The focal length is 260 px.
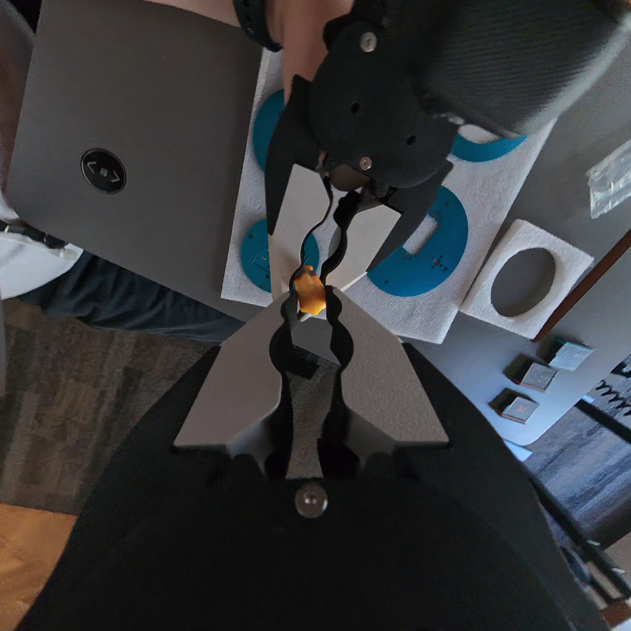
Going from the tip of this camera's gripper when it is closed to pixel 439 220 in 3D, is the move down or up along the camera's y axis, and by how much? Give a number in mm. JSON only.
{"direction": "up", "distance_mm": 88}

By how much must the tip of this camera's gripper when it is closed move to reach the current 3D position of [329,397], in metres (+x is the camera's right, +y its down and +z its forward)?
(0.066, 0.401, 1.098)

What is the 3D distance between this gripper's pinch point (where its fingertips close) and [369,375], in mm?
80

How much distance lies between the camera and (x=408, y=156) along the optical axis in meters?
0.13

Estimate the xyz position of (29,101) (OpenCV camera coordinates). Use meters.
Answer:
(-0.225, -0.168, 0.208)

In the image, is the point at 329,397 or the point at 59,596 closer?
the point at 59,596

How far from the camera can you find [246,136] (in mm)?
235

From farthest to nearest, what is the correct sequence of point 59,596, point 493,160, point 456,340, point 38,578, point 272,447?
point 38,578 → point 456,340 → point 493,160 → point 272,447 → point 59,596

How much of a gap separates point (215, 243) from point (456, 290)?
0.912 ft

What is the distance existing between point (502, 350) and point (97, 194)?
498 mm

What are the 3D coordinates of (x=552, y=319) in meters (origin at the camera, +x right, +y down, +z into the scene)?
(0.321, 0.006, 0.358)

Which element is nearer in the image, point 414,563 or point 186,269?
point 414,563

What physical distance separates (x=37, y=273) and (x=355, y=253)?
37.8 centimetres

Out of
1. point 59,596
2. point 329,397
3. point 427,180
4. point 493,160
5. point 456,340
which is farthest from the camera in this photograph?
point 329,397

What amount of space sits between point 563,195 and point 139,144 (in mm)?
430

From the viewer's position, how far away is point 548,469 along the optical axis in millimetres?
1671

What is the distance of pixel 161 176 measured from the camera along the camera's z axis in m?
0.24

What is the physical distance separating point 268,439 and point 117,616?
0.04 metres

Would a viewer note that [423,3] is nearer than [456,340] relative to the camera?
Yes

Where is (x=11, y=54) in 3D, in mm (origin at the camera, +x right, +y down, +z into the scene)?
(-256, -220, 223)

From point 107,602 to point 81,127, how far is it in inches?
12.31

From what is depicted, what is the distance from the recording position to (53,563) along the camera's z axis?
1.47 meters

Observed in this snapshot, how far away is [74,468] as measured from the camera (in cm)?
123.2

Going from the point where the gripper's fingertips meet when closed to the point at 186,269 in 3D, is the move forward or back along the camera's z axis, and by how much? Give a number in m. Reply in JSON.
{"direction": "forward", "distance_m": 0.120}

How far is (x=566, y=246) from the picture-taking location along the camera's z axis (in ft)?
0.99

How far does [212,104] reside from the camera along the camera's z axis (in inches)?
8.78

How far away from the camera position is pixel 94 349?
3.358ft
